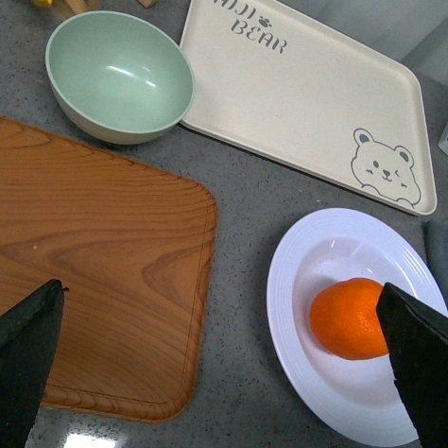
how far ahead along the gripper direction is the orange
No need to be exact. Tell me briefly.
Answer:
15 centimetres along the approach axis.
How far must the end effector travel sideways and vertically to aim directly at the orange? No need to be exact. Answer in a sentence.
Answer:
It needs 13 centimetres to the right and 16 centimetres down.
